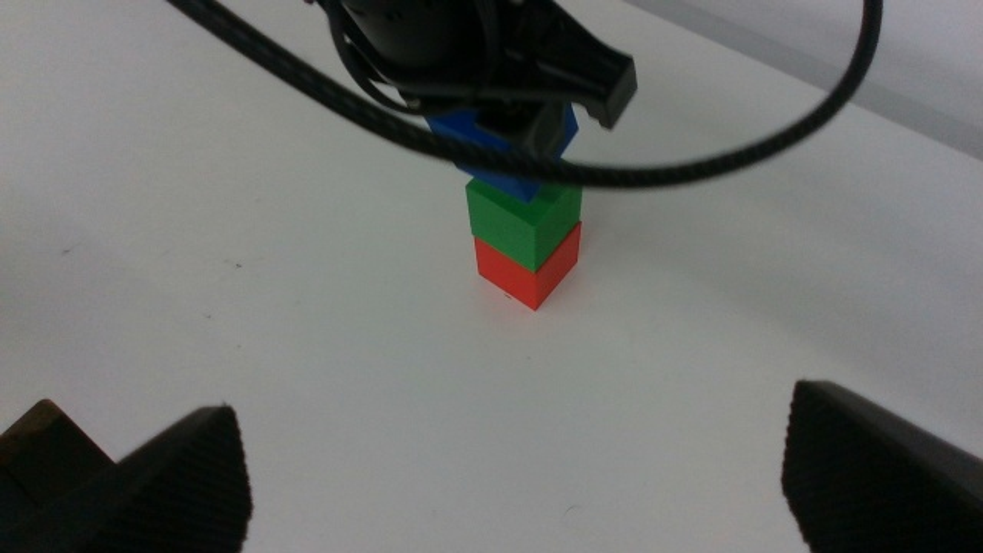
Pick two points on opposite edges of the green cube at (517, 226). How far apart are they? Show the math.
True size ~ 6.1 cm
Edge pixels: (471, 223), (570, 230)
Size in pixels = sqrt((570 - 471)**2 + (230 - 223)**2) = 99 px
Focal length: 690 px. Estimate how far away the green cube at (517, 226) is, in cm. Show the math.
Depth = focal length * true size / size in pixels = 690 * 6.1 / 99 = 42.5 cm
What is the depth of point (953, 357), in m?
0.431
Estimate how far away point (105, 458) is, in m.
0.426
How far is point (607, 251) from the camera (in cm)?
48.4
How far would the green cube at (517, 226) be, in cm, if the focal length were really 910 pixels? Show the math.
Depth = focal length * true size / size in pixels = 910 * 6.1 / 99 = 56.1 cm
